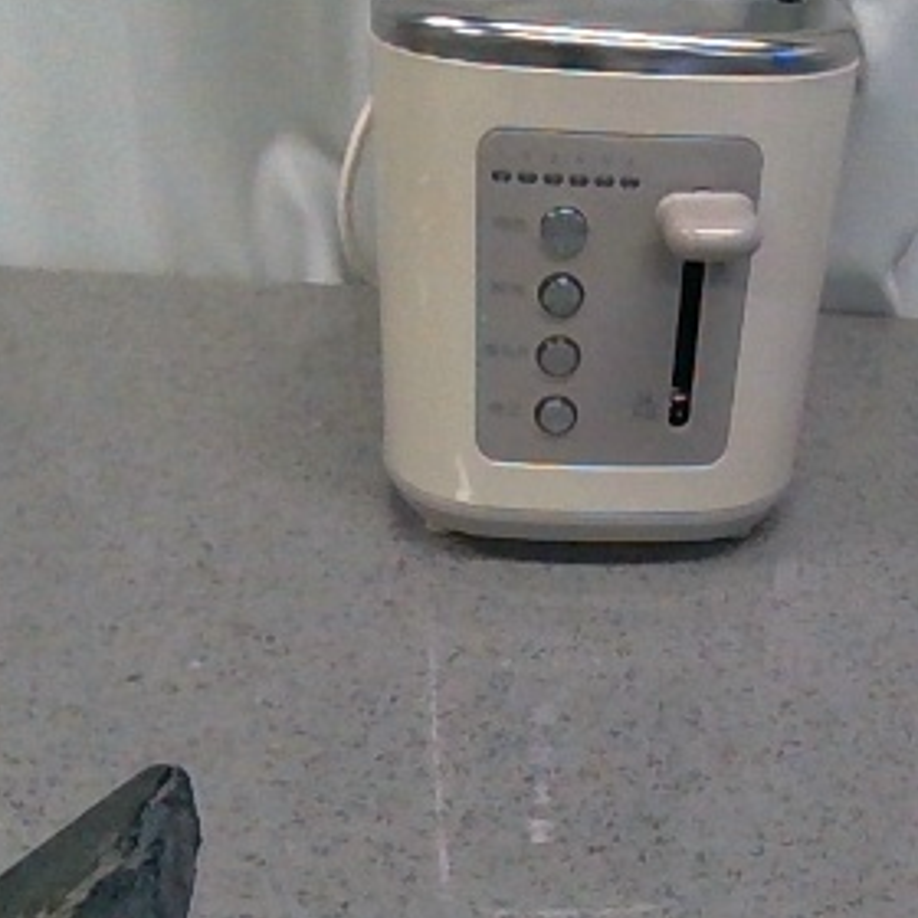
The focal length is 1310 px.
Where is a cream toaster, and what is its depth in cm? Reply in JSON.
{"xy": [611, 93], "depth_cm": 38.6}
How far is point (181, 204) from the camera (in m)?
0.68
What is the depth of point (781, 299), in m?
0.43
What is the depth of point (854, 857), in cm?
36.8
